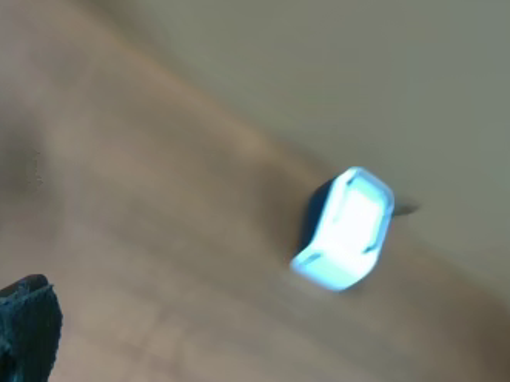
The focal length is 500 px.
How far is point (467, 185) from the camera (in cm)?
70.3
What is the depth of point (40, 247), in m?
0.444
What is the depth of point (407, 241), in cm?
79.4
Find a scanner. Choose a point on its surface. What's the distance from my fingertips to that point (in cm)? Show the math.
Where the fingertips would meet: pixel (303, 301), depth ≈ 9.5 cm
Scanner: pixel (344, 228), depth ≈ 60.7 cm
Ahead = object depth − fingertip depth = 60.7 − 9.5 = 51.2 cm
Right of the fingertips ≈ 4.4 cm
Down from the fingertips ≈ 9.2 cm
Straight-line distance = √(ahead² + right² + down²) = √(51.2² + 4.4² + 9.2²) = 52.2 cm
